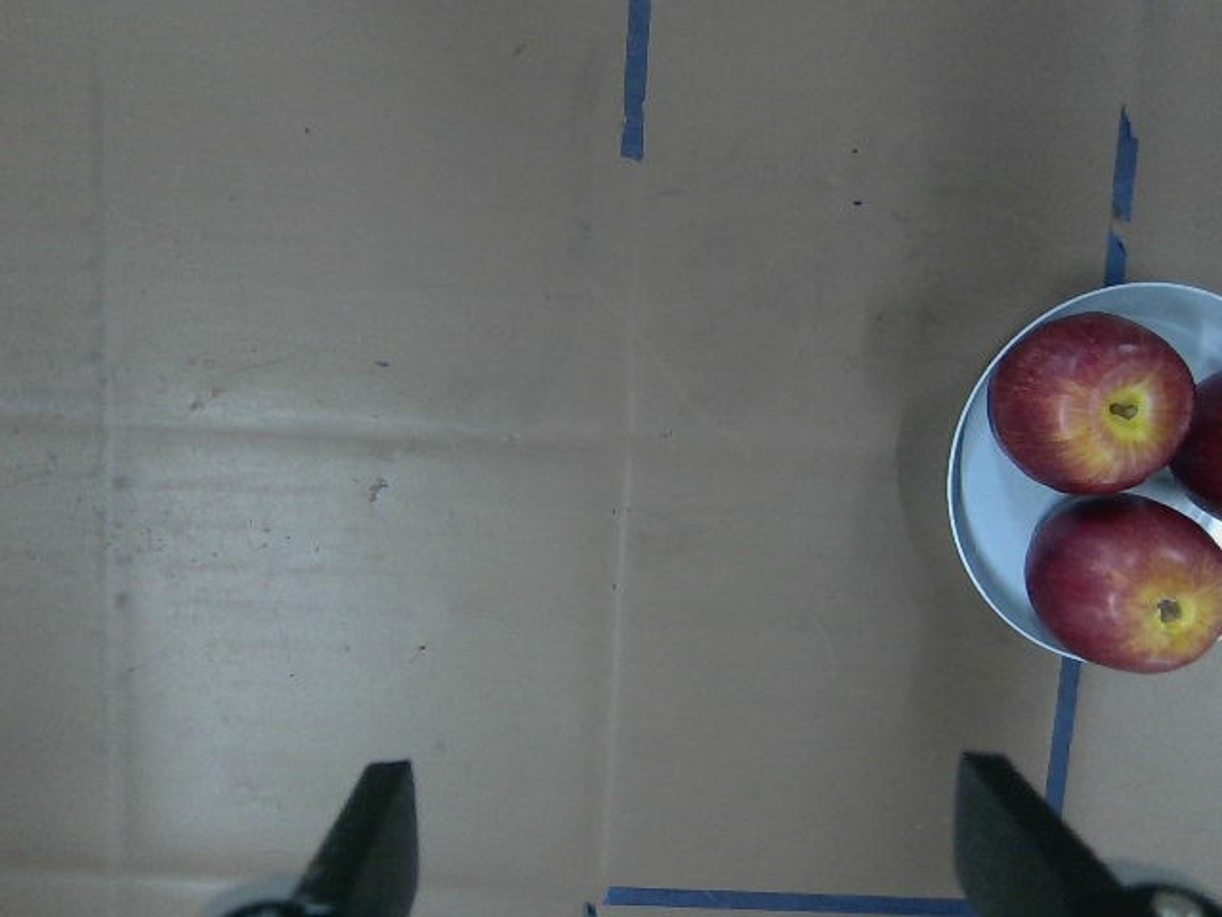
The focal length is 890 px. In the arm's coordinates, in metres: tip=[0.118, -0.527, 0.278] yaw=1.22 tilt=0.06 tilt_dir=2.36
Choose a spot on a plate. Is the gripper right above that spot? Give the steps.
Plate: pixel (999, 505)
Where the gripper would land: (631, 549)
Gap right in the picture ≈ 0.179 m
Gap up in the picture ≈ 0.018 m
Picture right, in the arm's axes = (cos(yaw), sin(yaw)) = (cos(1.22), sin(1.22)) = (0.344, 0.939)
Picture up, in the arm's axes = (-sin(yaw), cos(yaw)) = (-0.939, 0.344)
Move = gap right · picture right + gap up · picture up = 0.179 · (0.344, 0.939) + 0.018 · (-0.939, 0.344) = (0.045, 0.174) m
Goal = tip + move = (0.118, -0.527) + (0.045, 0.174) = (0.163, -0.353) m
Length of the move = √(0.045² + 0.174²) = 0.180 m
Lined up (within 0.02 m)? 0.180 ≥ 0.02, so no
